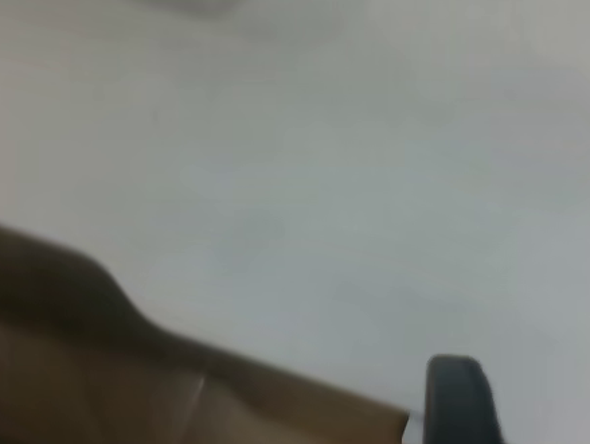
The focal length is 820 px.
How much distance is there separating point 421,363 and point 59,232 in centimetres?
20.5

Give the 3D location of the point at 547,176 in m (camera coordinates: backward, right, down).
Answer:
(-0.453, 0.141, -0.025)

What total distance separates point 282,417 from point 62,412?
35.3cm

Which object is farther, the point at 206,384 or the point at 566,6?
the point at 206,384

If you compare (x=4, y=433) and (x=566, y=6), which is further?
(x=4, y=433)

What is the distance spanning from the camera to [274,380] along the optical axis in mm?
441

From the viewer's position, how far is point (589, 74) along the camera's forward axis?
1.541ft

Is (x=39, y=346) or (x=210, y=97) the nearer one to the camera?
(x=210, y=97)

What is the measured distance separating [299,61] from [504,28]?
0.122m

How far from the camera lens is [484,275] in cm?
43.8

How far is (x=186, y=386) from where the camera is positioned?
1340 millimetres

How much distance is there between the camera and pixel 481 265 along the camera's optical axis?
44.0cm

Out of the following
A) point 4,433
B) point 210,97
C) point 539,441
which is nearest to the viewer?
point 539,441

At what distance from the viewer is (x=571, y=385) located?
16.67 inches

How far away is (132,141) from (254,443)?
95.1 cm

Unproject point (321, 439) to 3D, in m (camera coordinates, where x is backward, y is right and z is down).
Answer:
(-1.319, 0.043, 0.349)

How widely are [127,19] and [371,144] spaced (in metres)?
0.160

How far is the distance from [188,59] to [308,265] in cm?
13.9

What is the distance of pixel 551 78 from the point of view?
0.469 metres

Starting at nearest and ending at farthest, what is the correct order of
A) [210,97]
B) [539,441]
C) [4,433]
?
[539,441]
[210,97]
[4,433]

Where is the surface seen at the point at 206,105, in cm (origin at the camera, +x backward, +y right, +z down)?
(-46.3, -5.0, -6.6)

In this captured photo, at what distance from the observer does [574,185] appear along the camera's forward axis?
452mm

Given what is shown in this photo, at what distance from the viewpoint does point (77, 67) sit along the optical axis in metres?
0.469
